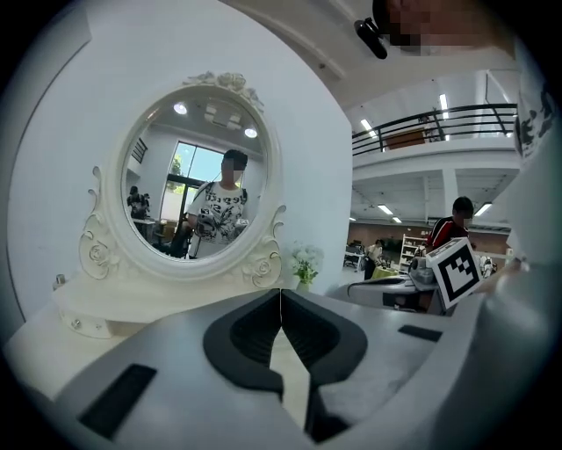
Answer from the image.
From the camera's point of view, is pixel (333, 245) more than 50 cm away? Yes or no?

yes

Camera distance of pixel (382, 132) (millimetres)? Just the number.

2451

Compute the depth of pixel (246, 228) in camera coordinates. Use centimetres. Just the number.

42.6

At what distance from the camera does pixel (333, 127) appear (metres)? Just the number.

0.727

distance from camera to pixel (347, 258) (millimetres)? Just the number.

5419

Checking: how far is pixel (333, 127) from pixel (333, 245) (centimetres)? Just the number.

76.6

